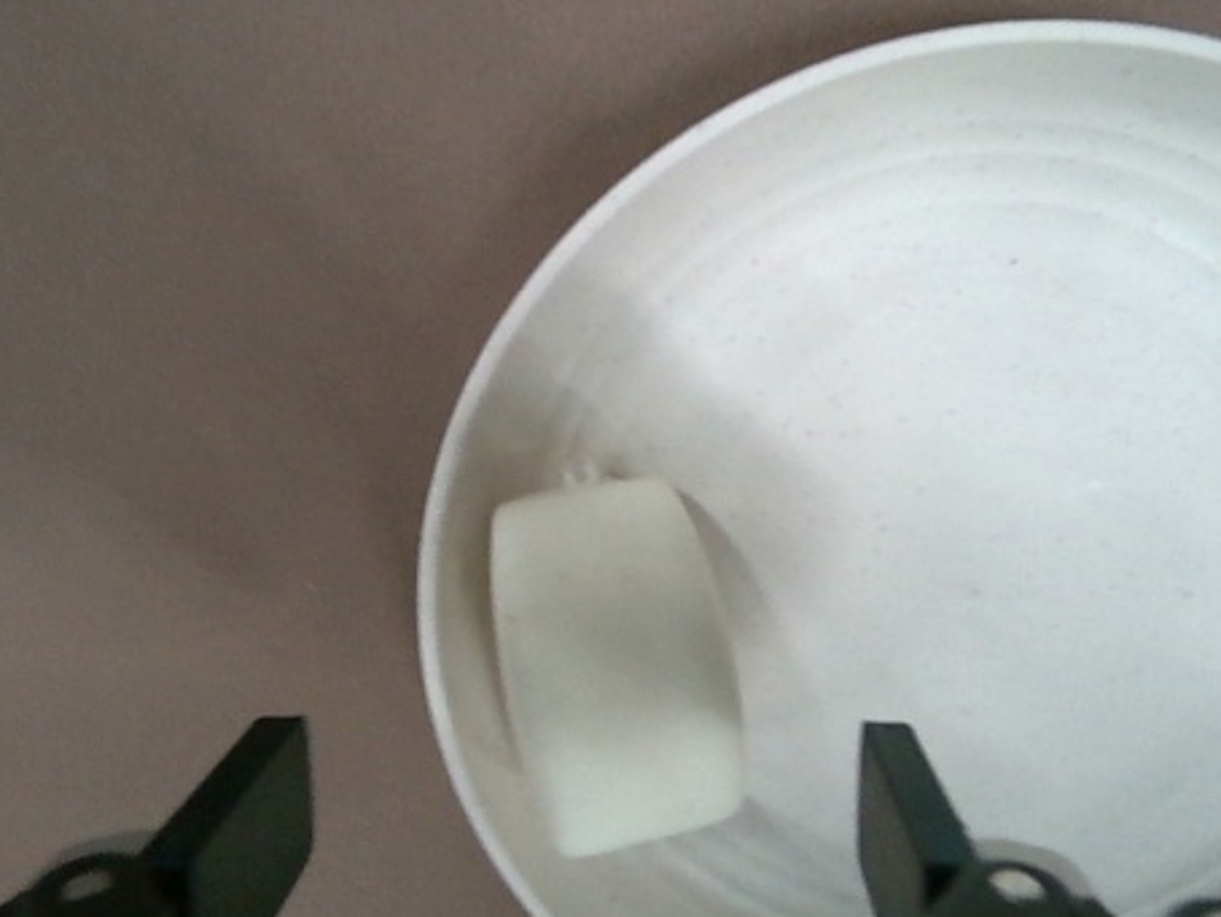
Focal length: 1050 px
If this image were projected onto a see-through screen, is the plate near (1055, 359) on the right or left for viewers behind the screen? Left
If an object at the centre and the plate near (1055, 359) were listed from left to right, would the plate near (1055, 359) be listed before or after the centre object? After
